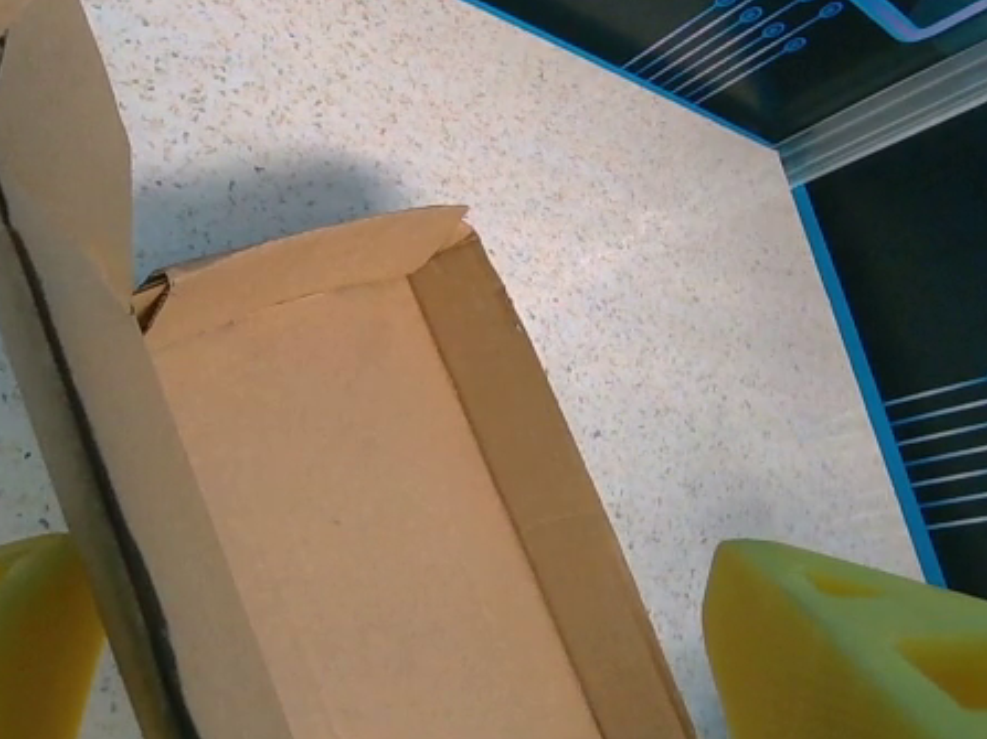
Compute the x-y correction (gripper frame, no approach) needed to point the gripper at the cardboard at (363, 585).
2 cm left and 19 cm down.
What is the forward (approach-axis) distance from the jaw tips to the cardboard?
Approximately 18 cm.
